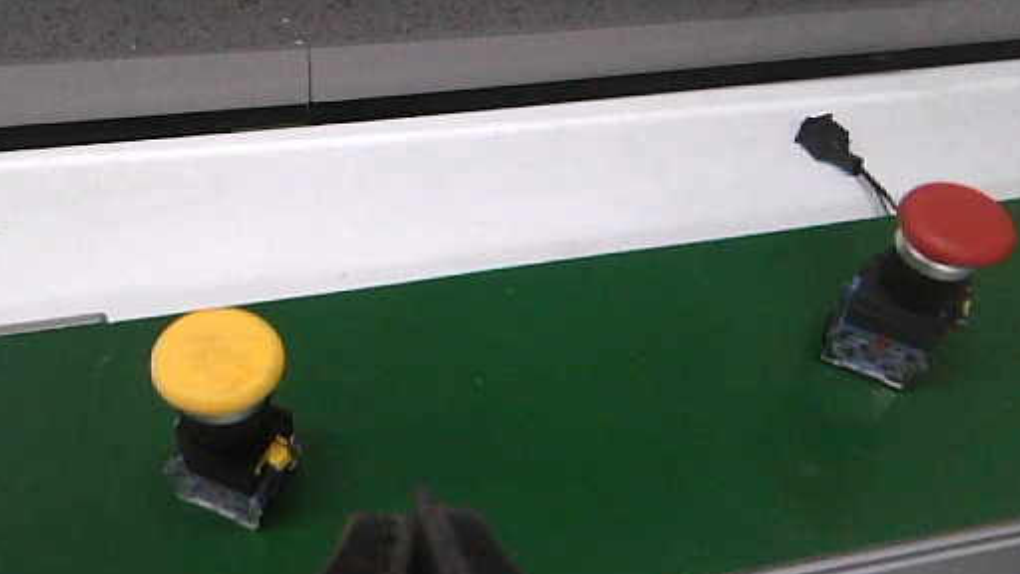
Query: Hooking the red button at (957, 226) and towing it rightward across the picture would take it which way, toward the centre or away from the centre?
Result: Away from the centre.
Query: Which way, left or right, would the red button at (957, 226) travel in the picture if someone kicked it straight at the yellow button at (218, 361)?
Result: Left.
